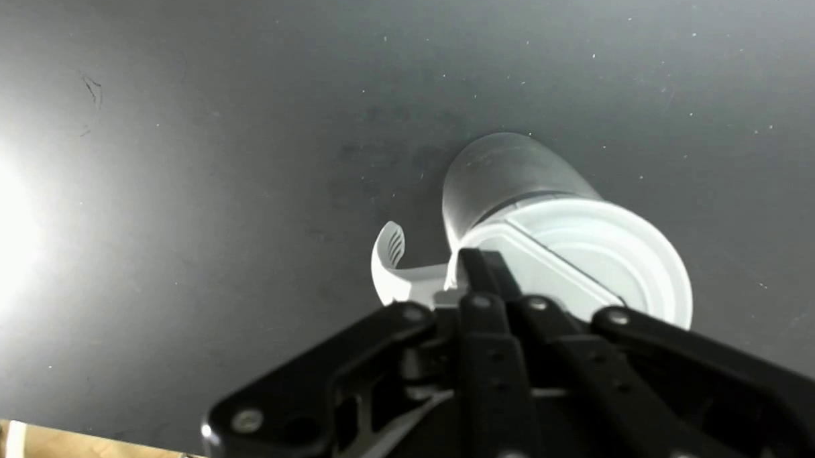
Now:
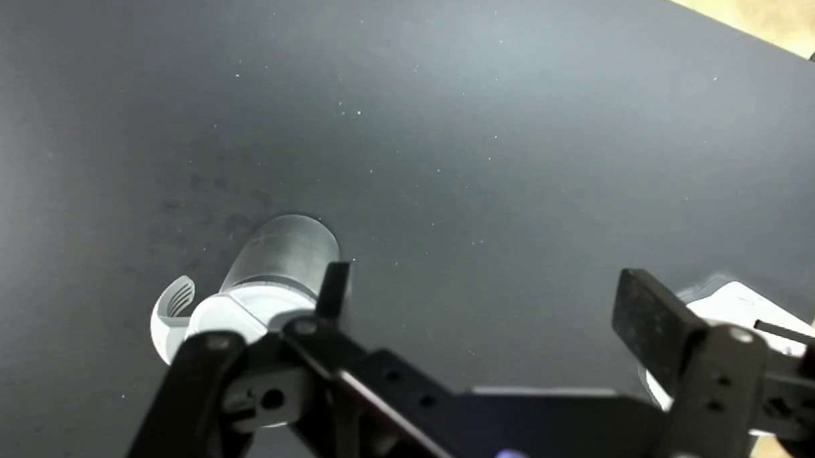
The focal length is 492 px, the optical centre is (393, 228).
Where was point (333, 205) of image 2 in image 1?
[545, 113]
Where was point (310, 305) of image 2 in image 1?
[638, 221]
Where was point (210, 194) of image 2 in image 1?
[391, 126]
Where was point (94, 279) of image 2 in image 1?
[283, 247]
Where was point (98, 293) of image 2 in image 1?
[289, 261]
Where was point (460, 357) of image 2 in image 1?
[745, 294]
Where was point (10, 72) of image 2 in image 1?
[162, 28]
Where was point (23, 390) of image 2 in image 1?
[235, 370]
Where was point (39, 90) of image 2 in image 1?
[192, 41]
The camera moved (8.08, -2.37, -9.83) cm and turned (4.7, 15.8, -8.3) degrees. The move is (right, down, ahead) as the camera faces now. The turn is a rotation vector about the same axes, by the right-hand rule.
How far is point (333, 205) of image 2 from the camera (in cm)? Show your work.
Same point in image 1: (545, 113)
Lens distortion: small
With the camera's turn undone = (545, 113) rotated by (-4.7, -15.8, 8.3) degrees = (415, 171)
Disparity in x = 415 - 333 = 82 px
Pixels from centre = 415 - 393 = 22 px
Depth = (focal length * move right - pixels from centre * move ahead) / disparity = (492 * 8.08 - 22 * (-9.83)) / 82 = (3975.36 - (-216.26)) / 82 = 4191.62 / 82 = 51.1 cm
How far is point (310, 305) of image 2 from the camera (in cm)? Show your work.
Same point in image 1: (638, 221)
Lens distortion: small
With the camera's turn undone = (638, 221) rotated by (-4.7, -15.8, 8.3) degrees = (483, 284)
Disparity in x = 483 - 310 = 173 px
Pixels from centre = 483 - 393 = 90 px
Depth = (focal length * move right - pixels from centre * move ahead) / disparity = (492 * 8.08 - 90 * (-9.83)) / 173 = (3975.36 - (-884.7)) / 173 = 4860.06 / 173 = 28.1 cm
